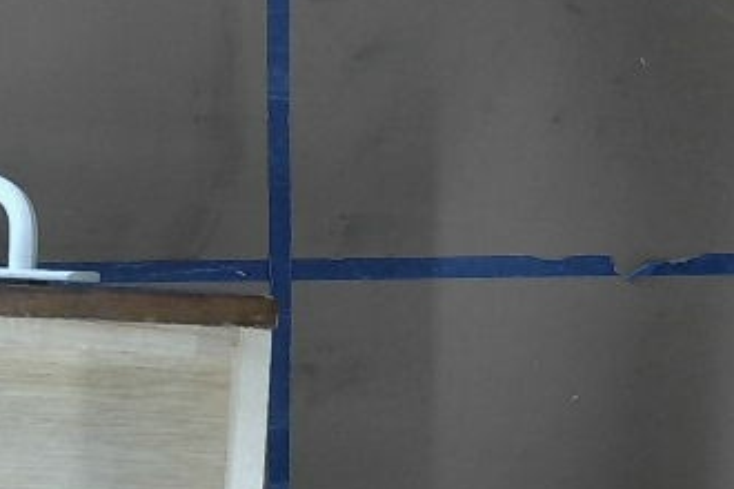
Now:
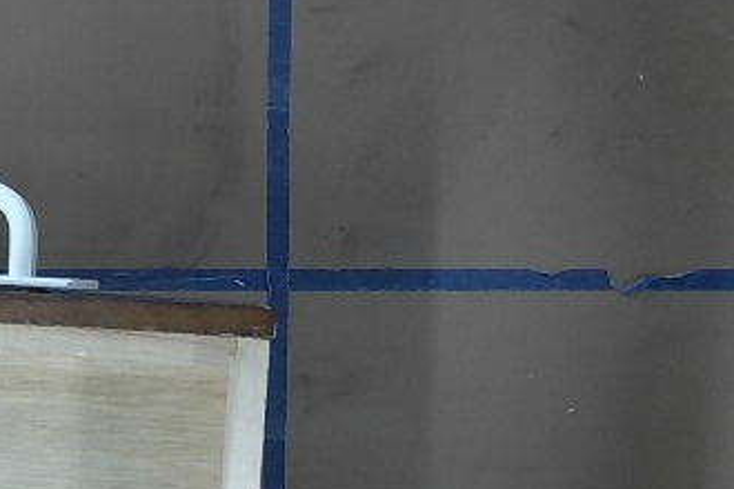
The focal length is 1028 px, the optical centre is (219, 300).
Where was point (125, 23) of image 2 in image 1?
[123, 14]
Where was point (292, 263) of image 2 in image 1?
[294, 253]
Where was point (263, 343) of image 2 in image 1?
[265, 333]
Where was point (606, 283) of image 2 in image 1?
[609, 269]
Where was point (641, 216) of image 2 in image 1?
[644, 201]
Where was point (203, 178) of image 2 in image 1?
[203, 169]
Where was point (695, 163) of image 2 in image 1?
[697, 147]
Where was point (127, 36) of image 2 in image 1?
[125, 27]
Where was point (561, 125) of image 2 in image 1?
[563, 111]
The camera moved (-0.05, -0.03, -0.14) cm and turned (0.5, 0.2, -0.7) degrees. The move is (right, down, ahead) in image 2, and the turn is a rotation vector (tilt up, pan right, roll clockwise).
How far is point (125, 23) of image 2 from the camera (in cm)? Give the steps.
Same point in image 1: (123, 14)
Lens distortion: small
Without the rotation = (123, 14) rotated by (-0.5, -0.2, 0.7) degrees = (123, 22)
Parallax in x = 123 - 125 = -2 px, too small to triangulate
Estimated depth ~ 45.6 cm
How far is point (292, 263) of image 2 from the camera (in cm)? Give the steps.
Same point in image 1: (294, 253)
Lens distortion: small
Without the rotation = (294, 253) rotated by (-0.5, -0.2, 0.7) degrees = (291, 263)
Parallax in x = 291 - 292 = -1 px, too small to triangulate
Estimated depth ~ 47.3 cm
